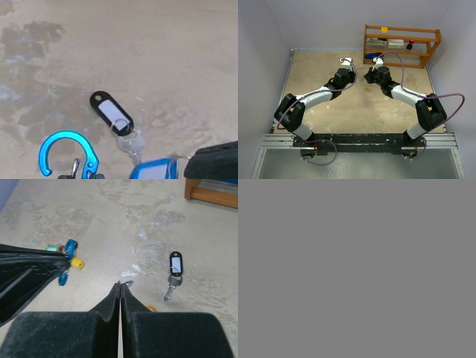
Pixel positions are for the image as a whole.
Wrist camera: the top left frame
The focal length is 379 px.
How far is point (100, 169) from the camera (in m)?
0.321
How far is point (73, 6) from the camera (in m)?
0.376
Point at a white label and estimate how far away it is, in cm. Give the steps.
Position in the image: (111, 113)
Edges: (101, 103), (125, 126)
Size in pixels = sqrt((125 - 101)^2 + (126 - 103)^2) = 33 px
Actual size ≈ 3.0 cm
Distance from the camera = focal length * actual size / size in pixels = 379 * 3.0 / 33 = 34.5 cm
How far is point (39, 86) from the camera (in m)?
0.334
